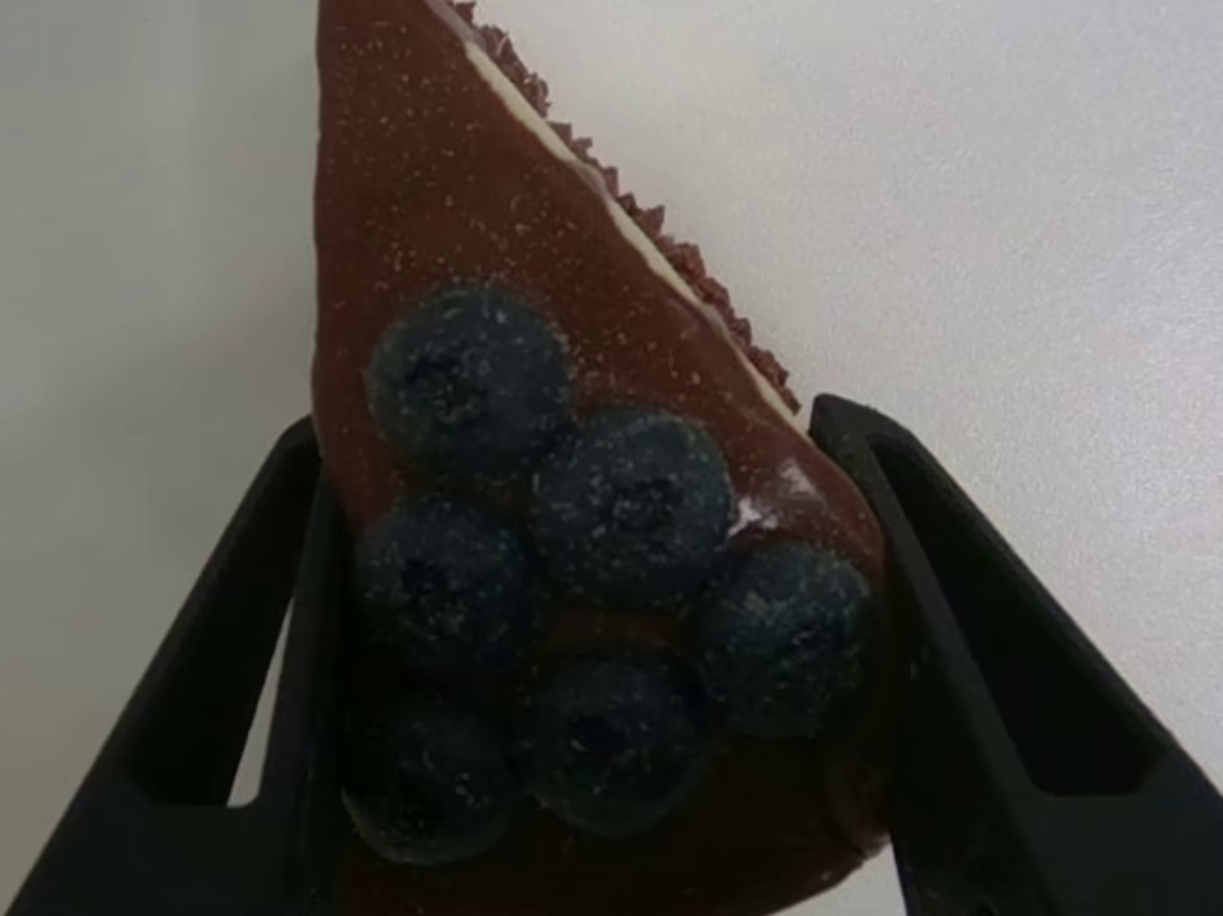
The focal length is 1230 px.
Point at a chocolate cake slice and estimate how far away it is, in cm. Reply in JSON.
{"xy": [625, 638], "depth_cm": 10.9}
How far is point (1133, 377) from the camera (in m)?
0.139
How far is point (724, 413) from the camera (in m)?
0.108
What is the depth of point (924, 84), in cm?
13.5
